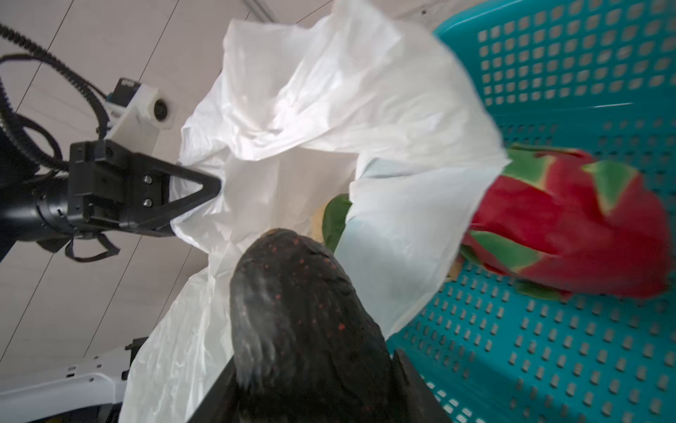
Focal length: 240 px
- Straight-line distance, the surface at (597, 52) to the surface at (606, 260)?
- Around 16.8 cm.
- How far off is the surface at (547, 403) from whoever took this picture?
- I'd estimate 18.2 cm.
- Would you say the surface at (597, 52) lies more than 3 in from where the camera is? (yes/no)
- Yes
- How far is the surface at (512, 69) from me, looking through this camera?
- 23.3 cm or so.
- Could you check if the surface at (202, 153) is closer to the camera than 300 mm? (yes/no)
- Yes
